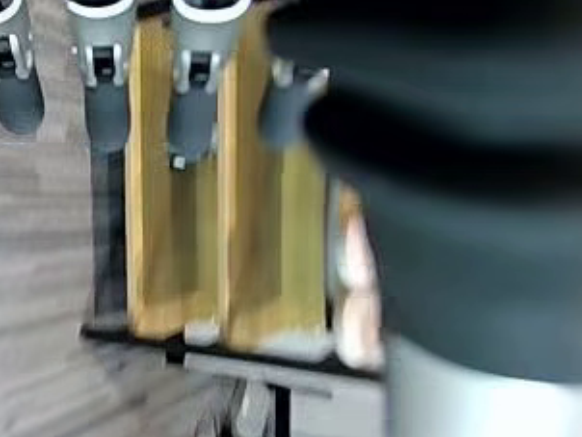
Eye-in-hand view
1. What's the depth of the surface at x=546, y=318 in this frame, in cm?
I'd say 5.2 centimeters.
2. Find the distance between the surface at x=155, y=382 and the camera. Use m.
The camera is 1.159 meters from the surface at x=155, y=382.
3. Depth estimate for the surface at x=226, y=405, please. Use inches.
Its depth is about 55.7 inches.
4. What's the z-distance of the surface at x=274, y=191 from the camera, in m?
It's 1.007 meters away.
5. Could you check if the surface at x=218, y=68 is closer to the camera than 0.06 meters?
Nope.
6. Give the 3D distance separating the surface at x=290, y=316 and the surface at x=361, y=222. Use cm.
Around 96.0 centimeters.
